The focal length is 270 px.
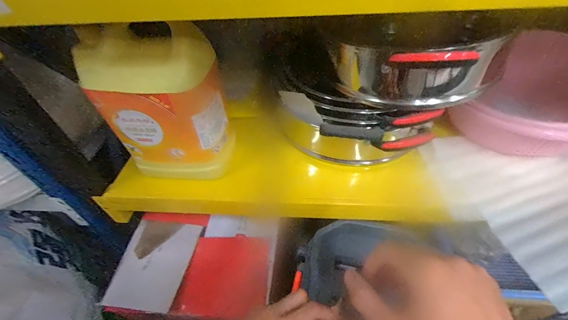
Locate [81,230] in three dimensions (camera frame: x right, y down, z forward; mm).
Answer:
(-472, 163, 624)

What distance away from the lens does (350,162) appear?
1.860 ft

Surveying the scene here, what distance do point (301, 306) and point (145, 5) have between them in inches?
22.43

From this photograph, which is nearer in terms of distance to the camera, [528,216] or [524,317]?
[528,216]

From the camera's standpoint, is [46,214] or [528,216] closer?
[528,216]

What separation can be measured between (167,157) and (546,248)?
604mm

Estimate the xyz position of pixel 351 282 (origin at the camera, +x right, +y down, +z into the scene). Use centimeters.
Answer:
(5.8, 10.4, 22.9)

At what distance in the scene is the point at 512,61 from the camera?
0.557 m

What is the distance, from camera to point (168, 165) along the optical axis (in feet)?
1.627

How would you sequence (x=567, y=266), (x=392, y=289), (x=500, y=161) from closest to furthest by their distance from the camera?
(x=392, y=289) < (x=567, y=266) < (x=500, y=161)

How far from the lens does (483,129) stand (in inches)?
20.50

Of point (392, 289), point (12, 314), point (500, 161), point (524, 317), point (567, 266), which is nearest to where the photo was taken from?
point (392, 289)

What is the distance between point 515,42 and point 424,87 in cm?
30.0

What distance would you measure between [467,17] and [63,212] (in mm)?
851

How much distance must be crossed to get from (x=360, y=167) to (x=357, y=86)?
178mm

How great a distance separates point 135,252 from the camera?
1.844ft

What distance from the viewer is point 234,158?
0.551 m

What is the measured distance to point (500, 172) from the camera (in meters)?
0.483

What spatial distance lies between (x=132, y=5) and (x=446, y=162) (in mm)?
632

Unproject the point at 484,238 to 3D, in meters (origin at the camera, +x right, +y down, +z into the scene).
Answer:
(0.420, 0.165, 0.562)

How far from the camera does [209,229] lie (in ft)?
1.953

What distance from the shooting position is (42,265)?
49.4 centimetres

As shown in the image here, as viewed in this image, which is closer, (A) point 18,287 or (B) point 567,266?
(B) point 567,266
